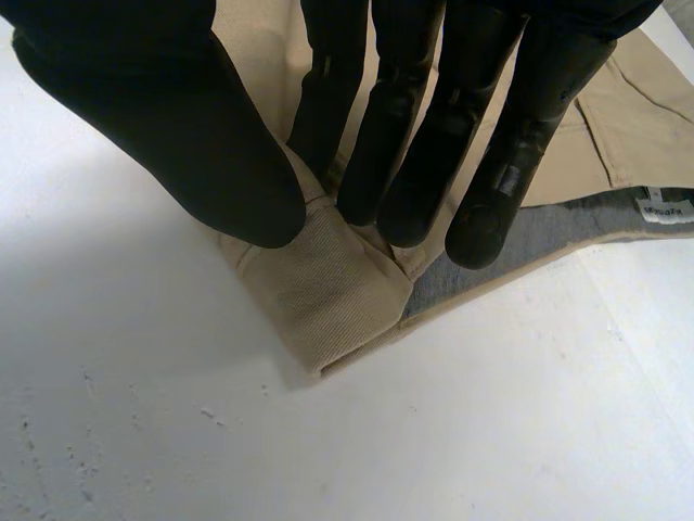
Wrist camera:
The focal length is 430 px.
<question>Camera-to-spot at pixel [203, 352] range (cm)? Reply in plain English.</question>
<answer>The camera is separated from the spot at pixel [203, 352] by 11.9 centimetres.</answer>
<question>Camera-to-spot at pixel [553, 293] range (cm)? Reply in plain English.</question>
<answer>The camera is separated from the spot at pixel [553, 293] by 20.3 centimetres.</answer>
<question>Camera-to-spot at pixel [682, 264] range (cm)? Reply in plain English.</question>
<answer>The camera is separated from the spot at pixel [682, 264] by 28.3 centimetres.</answer>
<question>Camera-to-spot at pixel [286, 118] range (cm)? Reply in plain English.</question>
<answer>The camera is separated from the spot at pixel [286, 118] by 17.6 centimetres.</answer>
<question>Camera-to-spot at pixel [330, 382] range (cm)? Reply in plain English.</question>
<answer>The camera is separated from the spot at pixel [330, 382] by 13.3 centimetres.</answer>
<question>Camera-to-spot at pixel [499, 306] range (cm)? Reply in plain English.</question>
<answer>The camera is separated from the spot at pixel [499, 306] by 18.1 centimetres.</answer>
